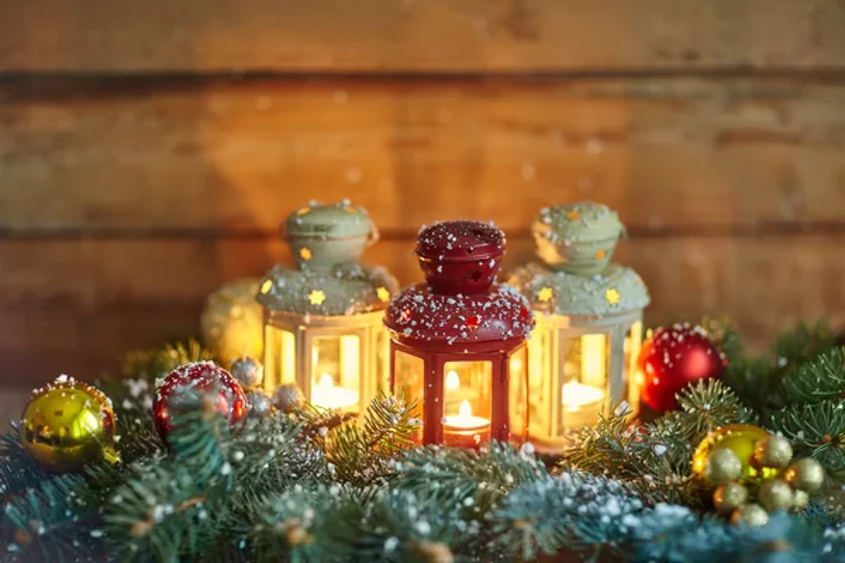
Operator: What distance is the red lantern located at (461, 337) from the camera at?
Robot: 1.40 m
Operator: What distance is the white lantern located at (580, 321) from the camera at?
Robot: 1.51 m
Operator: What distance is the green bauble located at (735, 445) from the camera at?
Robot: 1.31 m
